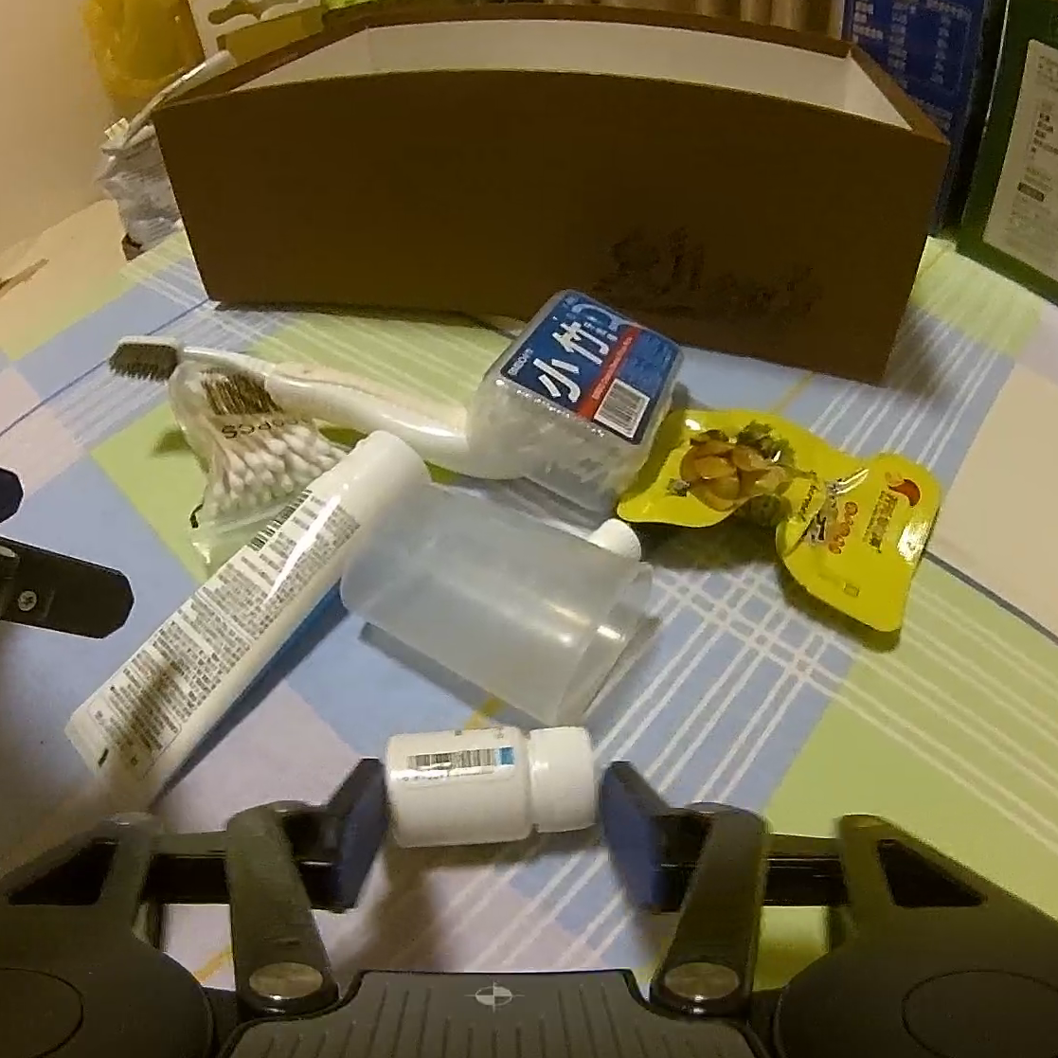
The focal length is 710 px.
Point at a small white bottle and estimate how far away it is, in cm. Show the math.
Position in the image: (459, 787)
Opposite edges: (487, 728), (496, 841)
Apparent size = sqrt((496 - 487)^2 + (841 - 728)^2) = 113 px
True size: about 2.3 cm
Depth = focal length * true size / apparent size = 710 * 2.3 / 113 = 14.5 cm
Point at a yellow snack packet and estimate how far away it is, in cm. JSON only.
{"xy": [850, 522], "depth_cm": 21.4}
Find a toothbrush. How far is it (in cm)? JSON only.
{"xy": [307, 389], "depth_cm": 23.2}
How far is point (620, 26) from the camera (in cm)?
33.3
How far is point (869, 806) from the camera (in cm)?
16.4
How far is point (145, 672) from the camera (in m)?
0.190
